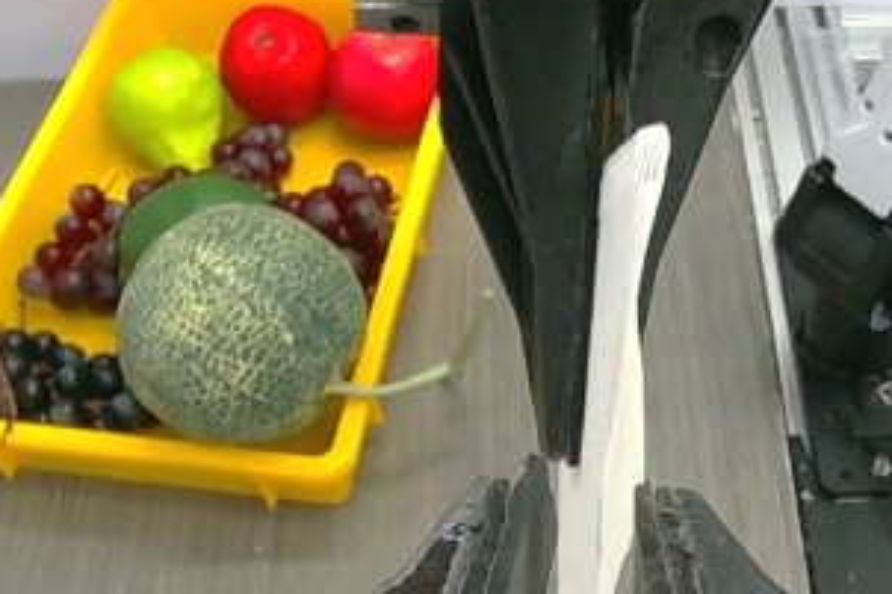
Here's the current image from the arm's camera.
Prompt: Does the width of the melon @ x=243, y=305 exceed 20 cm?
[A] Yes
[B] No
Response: [B] No

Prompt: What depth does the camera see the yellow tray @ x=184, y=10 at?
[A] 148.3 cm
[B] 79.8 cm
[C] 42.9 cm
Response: [B] 79.8 cm

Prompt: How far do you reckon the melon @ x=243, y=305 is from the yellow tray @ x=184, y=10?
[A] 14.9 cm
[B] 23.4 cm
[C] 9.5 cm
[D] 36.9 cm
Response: [D] 36.9 cm

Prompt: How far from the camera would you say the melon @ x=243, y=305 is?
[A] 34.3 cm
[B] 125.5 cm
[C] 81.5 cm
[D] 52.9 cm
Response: [D] 52.9 cm

